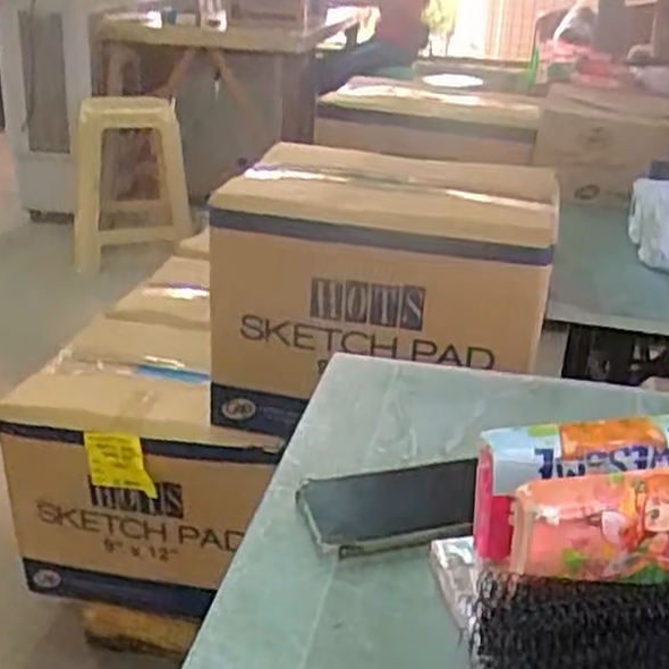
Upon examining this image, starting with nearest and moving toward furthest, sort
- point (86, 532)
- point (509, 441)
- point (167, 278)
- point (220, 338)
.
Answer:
point (509, 441) → point (220, 338) → point (86, 532) → point (167, 278)

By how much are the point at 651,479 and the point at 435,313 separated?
749 mm

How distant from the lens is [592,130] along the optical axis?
1962mm

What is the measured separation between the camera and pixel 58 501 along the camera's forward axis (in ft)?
5.121

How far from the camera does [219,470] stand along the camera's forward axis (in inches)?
55.15

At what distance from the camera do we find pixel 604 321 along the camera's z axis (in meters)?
1.386

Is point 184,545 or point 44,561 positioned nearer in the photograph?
point 184,545

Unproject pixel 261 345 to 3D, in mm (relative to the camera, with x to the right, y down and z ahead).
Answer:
(-111, 16, 1358)

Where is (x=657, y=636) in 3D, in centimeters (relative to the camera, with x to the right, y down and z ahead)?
(15.6, 14.6, 43.1)

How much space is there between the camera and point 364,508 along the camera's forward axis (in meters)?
0.637

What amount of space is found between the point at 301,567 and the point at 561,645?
21.3 cm

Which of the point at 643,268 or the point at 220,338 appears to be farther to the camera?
the point at 643,268

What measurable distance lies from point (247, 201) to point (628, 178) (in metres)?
1.074

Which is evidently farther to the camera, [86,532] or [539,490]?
[86,532]

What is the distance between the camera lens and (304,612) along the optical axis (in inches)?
21.72

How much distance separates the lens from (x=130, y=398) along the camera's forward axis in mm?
1515

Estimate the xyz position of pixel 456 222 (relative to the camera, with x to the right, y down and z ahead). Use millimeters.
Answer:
(174, -159, 1251)

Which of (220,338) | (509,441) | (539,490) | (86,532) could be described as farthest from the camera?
(86,532)

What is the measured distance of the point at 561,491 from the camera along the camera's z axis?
0.485 m

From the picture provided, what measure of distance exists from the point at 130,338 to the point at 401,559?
4.601 ft

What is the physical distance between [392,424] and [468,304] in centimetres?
48.8

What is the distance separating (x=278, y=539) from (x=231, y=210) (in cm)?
72.7

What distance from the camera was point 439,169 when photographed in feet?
5.303
